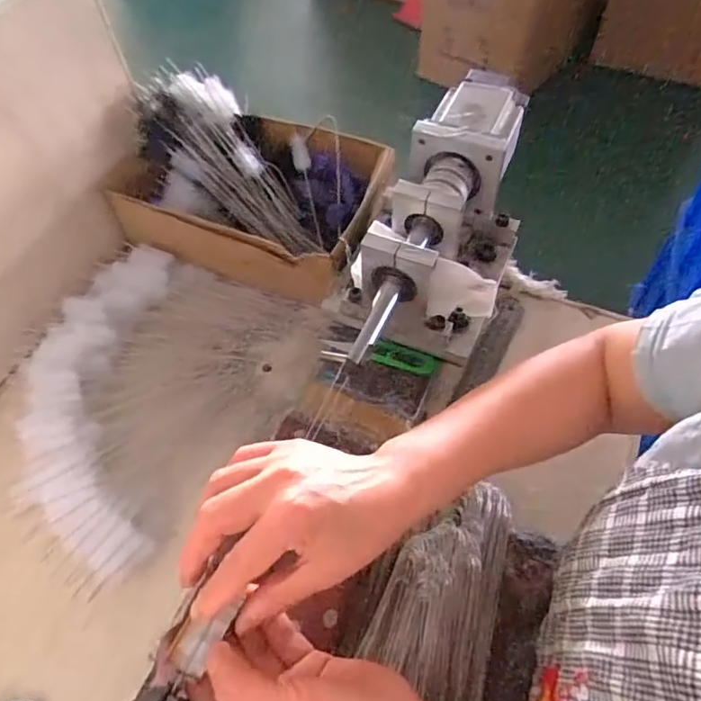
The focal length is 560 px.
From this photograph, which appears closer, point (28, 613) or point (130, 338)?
point (28, 613)

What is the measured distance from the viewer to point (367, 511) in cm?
30.5

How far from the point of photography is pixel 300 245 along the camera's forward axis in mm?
620

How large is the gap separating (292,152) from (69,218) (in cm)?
25.6

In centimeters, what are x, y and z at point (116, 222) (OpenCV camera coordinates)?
(-26.9, -14.7, 64.2)

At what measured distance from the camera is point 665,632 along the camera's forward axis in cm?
23.7

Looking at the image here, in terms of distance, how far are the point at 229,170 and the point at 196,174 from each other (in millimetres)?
37

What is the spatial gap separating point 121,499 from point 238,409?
0.132m

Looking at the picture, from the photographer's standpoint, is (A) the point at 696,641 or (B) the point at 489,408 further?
(B) the point at 489,408

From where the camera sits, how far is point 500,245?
0.564 meters

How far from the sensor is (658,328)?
13.45 inches

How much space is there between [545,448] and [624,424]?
0.067 meters

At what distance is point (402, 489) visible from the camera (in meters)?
0.316

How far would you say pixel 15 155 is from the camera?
0.532 m

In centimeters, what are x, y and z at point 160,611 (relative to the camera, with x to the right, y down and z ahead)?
(-15.9, 21.8, 46.8)

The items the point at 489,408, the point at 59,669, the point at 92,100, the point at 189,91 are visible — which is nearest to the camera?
the point at 489,408

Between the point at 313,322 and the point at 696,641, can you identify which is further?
the point at 313,322

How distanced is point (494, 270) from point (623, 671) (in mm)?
370

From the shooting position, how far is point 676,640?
232 mm

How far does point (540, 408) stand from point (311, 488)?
16.7 centimetres

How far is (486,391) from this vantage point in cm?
37.6

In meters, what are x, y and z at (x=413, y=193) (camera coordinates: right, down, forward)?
(0.053, -0.132, 0.469)

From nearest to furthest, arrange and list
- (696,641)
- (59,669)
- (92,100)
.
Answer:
(696,641), (59,669), (92,100)
